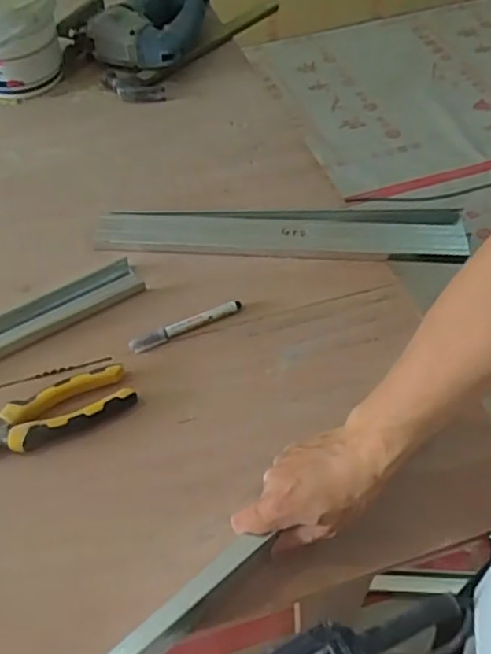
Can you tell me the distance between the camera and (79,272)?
2.438ft

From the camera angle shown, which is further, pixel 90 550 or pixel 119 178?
pixel 119 178

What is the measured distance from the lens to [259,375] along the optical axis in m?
0.664

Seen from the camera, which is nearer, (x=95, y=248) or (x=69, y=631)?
(x=69, y=631)

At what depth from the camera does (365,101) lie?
7.136ft

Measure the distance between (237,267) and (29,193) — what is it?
306mm

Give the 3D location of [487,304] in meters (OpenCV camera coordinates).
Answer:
(0.161, -0.015, 0.432)

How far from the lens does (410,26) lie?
2484 millimetres

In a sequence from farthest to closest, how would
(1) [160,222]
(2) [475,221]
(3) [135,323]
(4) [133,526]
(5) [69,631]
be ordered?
(2) [475,221], (1) [160,222], (3) [135,323], (4) [133,526], (5) [69,631]

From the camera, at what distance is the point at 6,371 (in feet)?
2.140

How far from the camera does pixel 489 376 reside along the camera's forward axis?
44.5cm

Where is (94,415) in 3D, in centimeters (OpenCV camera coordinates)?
(-15.1, 8.8, 61.2)

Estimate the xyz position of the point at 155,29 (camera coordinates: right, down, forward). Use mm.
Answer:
(-136, -447, 929)

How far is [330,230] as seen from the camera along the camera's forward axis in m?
0.760

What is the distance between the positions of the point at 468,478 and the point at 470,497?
0.066 ft

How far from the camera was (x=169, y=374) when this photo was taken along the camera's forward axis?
0.653 m

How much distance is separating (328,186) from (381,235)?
13.4cm

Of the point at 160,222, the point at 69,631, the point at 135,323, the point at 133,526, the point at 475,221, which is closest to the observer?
the point at 69,631

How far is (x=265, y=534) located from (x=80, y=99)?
0.715 meters

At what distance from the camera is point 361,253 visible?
754 millimetres

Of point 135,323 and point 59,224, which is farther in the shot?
point 59,224

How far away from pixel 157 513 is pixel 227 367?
0.171 metres

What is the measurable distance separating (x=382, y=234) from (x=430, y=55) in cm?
189.4
